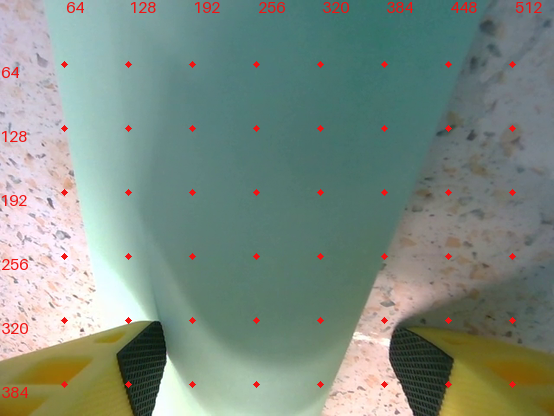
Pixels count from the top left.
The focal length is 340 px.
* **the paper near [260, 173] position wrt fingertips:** 0.5 cm to the left, then 4.6 cm up, then 0.4 cm forward
